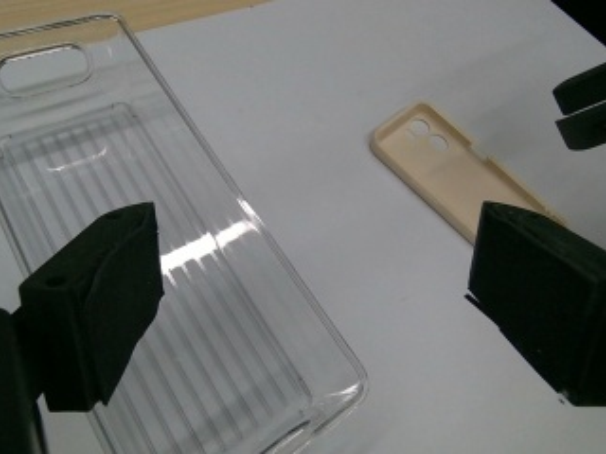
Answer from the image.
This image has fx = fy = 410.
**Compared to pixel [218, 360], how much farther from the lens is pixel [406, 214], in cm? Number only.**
8.5

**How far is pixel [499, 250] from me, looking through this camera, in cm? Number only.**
9.1

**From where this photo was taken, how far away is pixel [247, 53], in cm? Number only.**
35.5

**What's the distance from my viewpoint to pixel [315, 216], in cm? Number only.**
29.4

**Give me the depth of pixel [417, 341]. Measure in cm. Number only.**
26.9

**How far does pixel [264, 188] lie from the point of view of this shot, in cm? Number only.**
29.4

